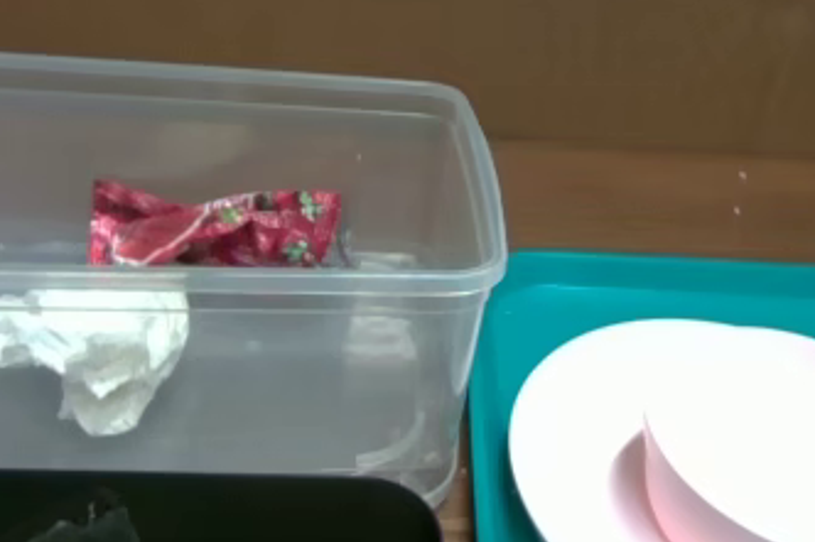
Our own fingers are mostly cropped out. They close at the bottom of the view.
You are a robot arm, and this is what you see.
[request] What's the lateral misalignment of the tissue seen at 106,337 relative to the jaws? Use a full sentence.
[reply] The arm's lateral step to align the jaws with the tissue seen at 106,337 is 5.0 inches to the left.
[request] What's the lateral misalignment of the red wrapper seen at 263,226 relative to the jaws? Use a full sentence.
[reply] The arm's lateral step to align the jaws with the red wrapper seen at 263,226 is 4.7 inches to the left.
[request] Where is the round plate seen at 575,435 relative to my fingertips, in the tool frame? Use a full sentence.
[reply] Using the gripper's own axes, the move from the fingertips to the round plate seen at 575,435 is 0.9 inches to the right, 5.4 inches down and 7.5 inches forward.
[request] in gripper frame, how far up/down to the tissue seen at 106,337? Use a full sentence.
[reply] In the gripper's own frame, the vertical correction needed to align with the tissue seen at 106,337 is 2.3 inches down.
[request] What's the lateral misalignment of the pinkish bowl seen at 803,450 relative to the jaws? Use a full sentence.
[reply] The arm's lateral step to align the jaws with the pinkish bowl seen at 803,450 is 4.8 inches to the right.
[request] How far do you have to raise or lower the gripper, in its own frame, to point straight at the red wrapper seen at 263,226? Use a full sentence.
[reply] For the arm to point straight at the red wrapper seen at 263,226, its up/down shift in the gripper frame is 3.1 inches down.
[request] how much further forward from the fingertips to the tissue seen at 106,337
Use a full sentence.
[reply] Measured along the approach axis, the fingertips are short of the tissue seen at 106,337 by 5.4 inches.
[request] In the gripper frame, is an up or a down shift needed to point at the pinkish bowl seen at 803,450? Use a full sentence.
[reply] In gripper coordinates, pointing straight at the pinkish bowl seen at 803,450 requires the gripper to move down.
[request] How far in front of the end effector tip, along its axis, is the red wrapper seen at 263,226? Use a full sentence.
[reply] The forward offset of the red wrapper seen at 263,226 from the gripper's fingertips along the tool axis is 10.6 inches.
